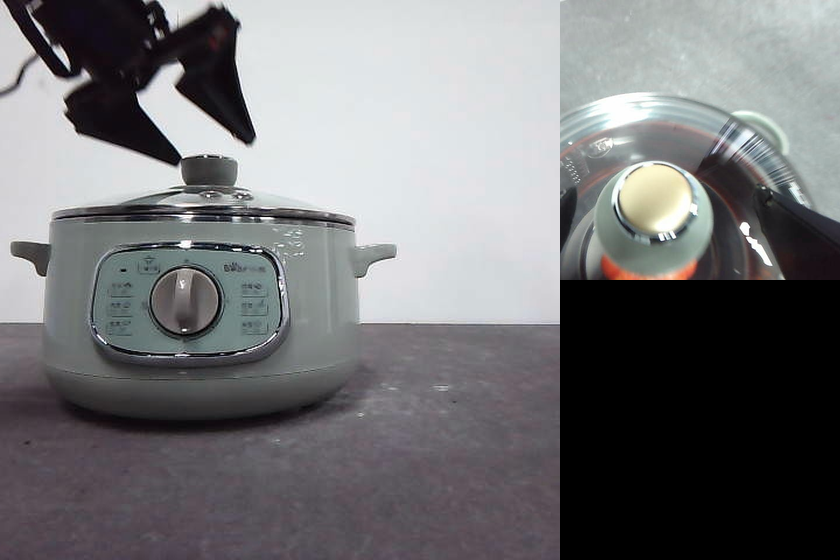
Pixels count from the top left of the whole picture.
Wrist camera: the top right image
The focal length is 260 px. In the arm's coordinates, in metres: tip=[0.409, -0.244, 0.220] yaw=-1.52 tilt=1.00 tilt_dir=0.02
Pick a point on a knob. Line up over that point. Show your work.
Knob: pixel (651, 270)
Where the gripper would land: (665, 203)
Error right in the picture ≈ -0.006 m
Error up in the picture ≈ -0.028 m
Picture right, in the arm's axes = (cos(yaw), sin(yaw)) = (cos(-1.52), sin(-1.52)) = (0.051, -0.999)
Picture up, in the arm's axes = (-sin(yaw), cos(yaw)) = (0.999, 0.051)
Move = error right · picture right + error up · picture up = -0.006 · (0.051, -0.999) + (-0.028) · (0.999, 0.051) = (-0.028, 0.005) m
Target = tip + move = (0.409, -0.244) + (-0.028, 0.005) = (0.381, -0.239) m
Length of the move = √((-0.028)² + 0.005²) = 0.028 m
Lined up to begin with (within 0.02 m)? 0.028 ≥ 0.02, so no
